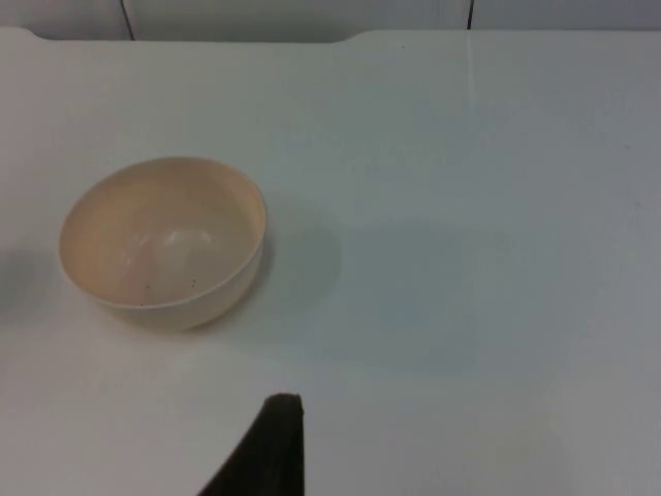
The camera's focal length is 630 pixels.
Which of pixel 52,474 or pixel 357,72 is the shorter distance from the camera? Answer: Pixel 52,474
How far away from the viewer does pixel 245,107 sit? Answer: Roughly 64.0 centimetres
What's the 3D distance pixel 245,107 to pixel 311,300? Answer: Roughly 25.7 centimetres
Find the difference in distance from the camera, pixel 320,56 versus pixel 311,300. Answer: Roughly 21.8 centimetres
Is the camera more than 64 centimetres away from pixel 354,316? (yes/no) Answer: No
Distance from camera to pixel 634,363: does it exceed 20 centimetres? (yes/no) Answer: Yes
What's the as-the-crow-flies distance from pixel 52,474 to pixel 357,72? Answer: Roughly 48.0 centimetres
